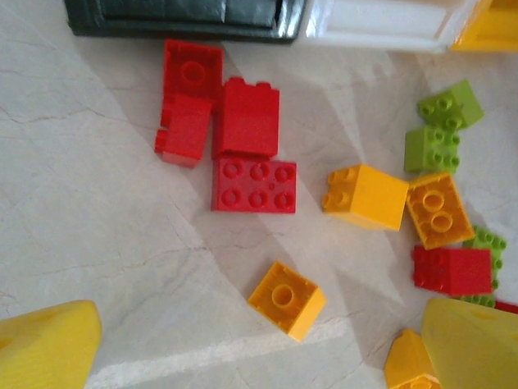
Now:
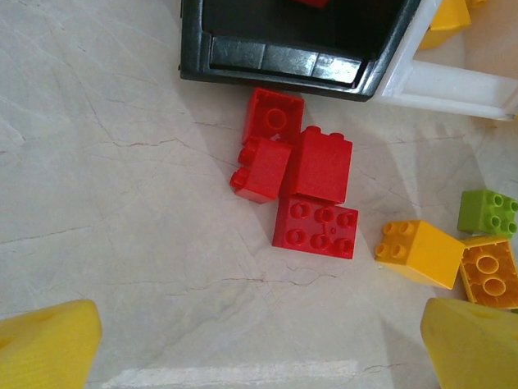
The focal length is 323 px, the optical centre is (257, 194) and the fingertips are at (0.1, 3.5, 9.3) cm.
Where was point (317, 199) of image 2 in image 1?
[249, 155]
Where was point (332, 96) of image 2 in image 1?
[254, 42]
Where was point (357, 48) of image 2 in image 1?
out of view
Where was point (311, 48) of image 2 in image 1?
out of view
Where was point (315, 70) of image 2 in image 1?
[228, 13]
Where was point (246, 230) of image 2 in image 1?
[180, 198]
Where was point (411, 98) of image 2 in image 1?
[338, 36]
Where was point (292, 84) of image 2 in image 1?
[204, 31]
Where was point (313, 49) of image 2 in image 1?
out of view
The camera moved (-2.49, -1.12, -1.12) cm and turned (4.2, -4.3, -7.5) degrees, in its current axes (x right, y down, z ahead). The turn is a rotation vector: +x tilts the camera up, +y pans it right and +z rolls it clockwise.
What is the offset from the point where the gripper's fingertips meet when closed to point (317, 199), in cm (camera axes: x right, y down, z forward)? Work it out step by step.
Match in image 1: (249, 155)
Lens distortion: small
Corrected for the turn = (249, 155) rotated by (-4.2, 4.3, 7.5) degrees = (277, 180)
Parallax in x = 277 - 317 = -40 px
Pixels from centre = 277 - 257 = 20 px
Depth = (focal length × move right - pixels from centre × move ahead) / parallax = (323 × (-2.49) - 20 × (-1.12)) / (-40) = (-804.27 - (-22.4)) / (-40) = -781.87 / (-40) = 19.5 cm
Right of the camera = (x - centre x) × depth / focal length = (317 - 257) × 19.5 / 323 = 3.6 cm
Down from the camera = (y - centre y) × depth / focal length = (199 - 194) × 19.5 / 323 = 0.3 cm
Offset = (right, down, depth) - fingertips = (3.6, 0.3, 19.5) - (0.1, 3.5, 9.3) = (3.5, -3.2, 10.2) cm
Between the fingers? no
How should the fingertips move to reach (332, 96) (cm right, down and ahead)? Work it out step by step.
Match in image 1: (254, 42)
Lens distortion: small
Corrected for the turn = (254, 42) rotated by (-4.2, 4.3, 7.5) degrees = (296, 72)
Parallax in x = 296 - 332 = -36 px
Pixels from centre = 296 - 257 = 39 px
Depth = (focal length × move right - pixels from centre × move ahead) / parallax = (323 × (-2.49) - 39 × (-1.12)) / (-36) = (-804.27 - (-43.68)) / (-36) = -760.59 / (-36) = 21.1 cm
Right of the camera = (x - centre x) × depth / focal length = (332 - 257) × 21.1 / 323 = 4.9 cm
Down from the camera = (y - centre y) × depth / focal length = (96 - 194) × 21.1 / 323 = -6.4 cm
Offset = (right, down, depth) - fingertips = (4.9, -6.4, 21.1) - (0.1, 3.5, 9.3) = (4.8, -9.9, 11.8) cm
Between the fingers? no
